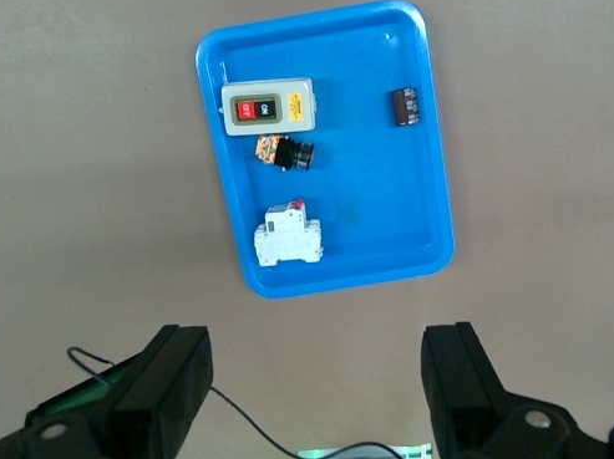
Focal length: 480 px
To fit around the blue tray, the fingers should spread 10.2 inches.
From where the picture was taken, the blue tray is about 23.8 inches away.
